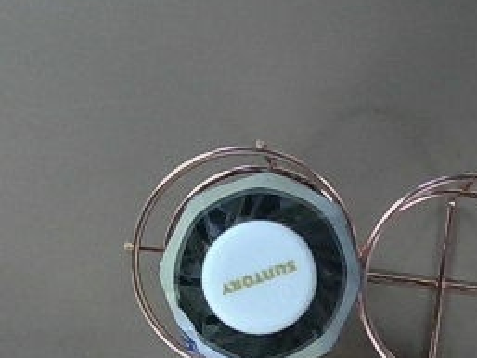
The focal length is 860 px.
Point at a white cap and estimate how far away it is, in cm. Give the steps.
Pixel: (260, 266)
Edge pixels: (208, 302), (311, 251)
Apparent size = √((311 − 208)² + (302 − 251)²) = 115 px
Real size ≈ 3.3 cm
Depth = focal length × real size / apparent size = 860 × 3.3 / 115 = 24.7 cm
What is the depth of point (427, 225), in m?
0.439
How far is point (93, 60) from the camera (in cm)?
44.7
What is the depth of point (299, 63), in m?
0.443
